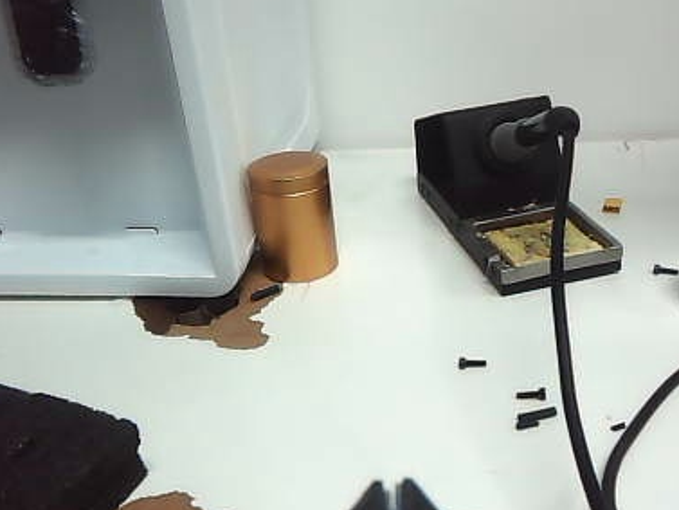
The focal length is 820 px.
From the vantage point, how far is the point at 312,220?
46.5 centimetres

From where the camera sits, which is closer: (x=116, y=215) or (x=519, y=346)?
(x=519, y=346)

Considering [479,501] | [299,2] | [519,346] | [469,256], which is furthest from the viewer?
[299,2]

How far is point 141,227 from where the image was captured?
1.669 feet

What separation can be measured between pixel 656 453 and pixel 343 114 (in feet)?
1.411

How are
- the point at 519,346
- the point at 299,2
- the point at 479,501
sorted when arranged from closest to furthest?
1. the point at 479,501
2. the point at 519,346
3. the point at 299,2

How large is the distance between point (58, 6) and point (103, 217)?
142mm

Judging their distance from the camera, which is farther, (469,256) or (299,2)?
(299,2)

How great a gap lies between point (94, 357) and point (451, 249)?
0.212 m

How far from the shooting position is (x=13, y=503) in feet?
0.950

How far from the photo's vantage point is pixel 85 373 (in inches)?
16.26

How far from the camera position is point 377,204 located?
560mm

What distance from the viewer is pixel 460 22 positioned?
2.109 ft

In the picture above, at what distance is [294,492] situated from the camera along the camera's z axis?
0.326 meters

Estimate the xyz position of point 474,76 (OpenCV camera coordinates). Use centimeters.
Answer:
(10.9, -14.4, 66.2)

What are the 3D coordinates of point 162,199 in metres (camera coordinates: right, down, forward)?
(-0.104, -0.033, 0.489)

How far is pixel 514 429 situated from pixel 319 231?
174 millimetres

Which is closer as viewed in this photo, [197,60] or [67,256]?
[197,60]

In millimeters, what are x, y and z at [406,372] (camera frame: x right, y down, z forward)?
(32, 56, 390)

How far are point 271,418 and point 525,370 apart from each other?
0.398 ft

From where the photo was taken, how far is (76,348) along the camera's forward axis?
1.430 ft

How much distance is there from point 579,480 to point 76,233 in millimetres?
340

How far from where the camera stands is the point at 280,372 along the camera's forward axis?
1.312 ft
